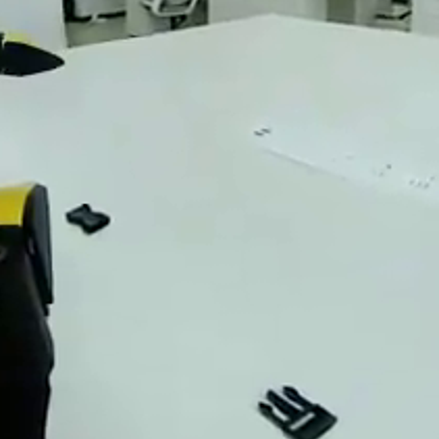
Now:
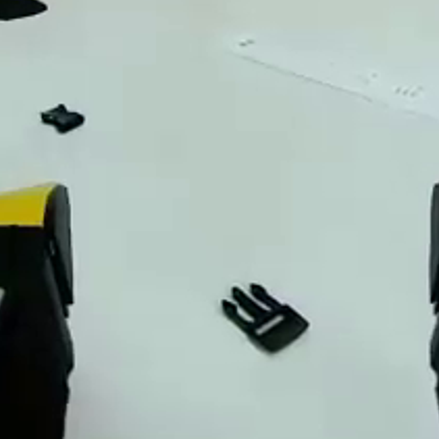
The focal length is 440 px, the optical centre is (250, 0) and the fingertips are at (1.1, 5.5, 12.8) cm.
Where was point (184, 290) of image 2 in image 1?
[219, 392]
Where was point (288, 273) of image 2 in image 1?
[316, 373]
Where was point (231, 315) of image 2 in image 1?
[267, 414]
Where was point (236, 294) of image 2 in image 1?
[271, 396]
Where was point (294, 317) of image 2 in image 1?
[323, 414]
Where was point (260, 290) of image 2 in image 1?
[292, 391]
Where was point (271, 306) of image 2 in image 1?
[303, 406]
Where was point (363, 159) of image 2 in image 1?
[380, 256]
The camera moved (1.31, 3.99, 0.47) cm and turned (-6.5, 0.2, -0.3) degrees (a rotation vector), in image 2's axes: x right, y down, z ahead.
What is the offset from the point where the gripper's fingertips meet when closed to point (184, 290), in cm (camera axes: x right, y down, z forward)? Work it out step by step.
Match in image 1: (219, 392)
Lens distortion: too large to triangulate
Depth by eye ≈ 15.5 cm
Right of the camera ≈ -2.8 cm
Down from the camera ≈ 12.2 cm
Offset = (right, down, depth) - fingertips = (-2.8, 12.2, 15.5) - (1.1, 5.5, 12.8) = (-3.9, 6.7, 2.7) cm
Between the fingers? no
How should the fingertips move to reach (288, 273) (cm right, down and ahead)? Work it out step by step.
Match in image 1: (316, 373)
Lens distortion: too large to triangulate
Depth by eye ≈ 16.6 cm
Right of the camera ≈ 1.7 cm
Down from the camera ≈ 12.0 cm
Offset = (right, down, depth) - fingertips = (1.7, 12.0, 16.6) - (1.1, 5.5, 12.8) = (0.6, 6.5, 3.8) cm
Between the fingers? no
